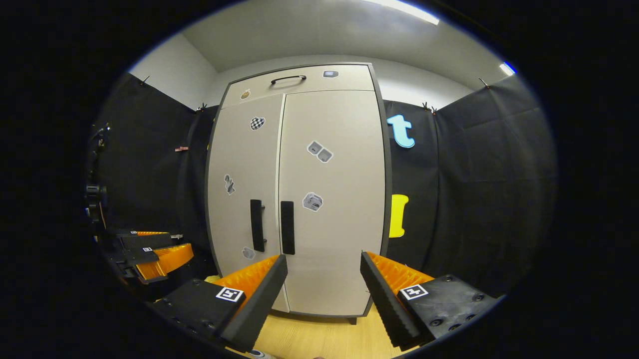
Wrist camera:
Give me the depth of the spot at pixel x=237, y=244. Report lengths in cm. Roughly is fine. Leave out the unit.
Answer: 33
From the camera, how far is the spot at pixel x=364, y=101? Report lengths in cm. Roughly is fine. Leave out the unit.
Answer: 34
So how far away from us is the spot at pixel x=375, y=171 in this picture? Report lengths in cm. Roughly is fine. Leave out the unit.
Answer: 34
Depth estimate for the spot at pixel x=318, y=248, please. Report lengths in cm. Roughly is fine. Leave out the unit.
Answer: 34
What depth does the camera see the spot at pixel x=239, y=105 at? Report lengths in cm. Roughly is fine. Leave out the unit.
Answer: 34
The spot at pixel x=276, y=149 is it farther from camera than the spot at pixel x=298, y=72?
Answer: no
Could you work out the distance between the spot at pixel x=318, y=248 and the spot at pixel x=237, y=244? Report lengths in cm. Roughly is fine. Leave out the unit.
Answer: 20
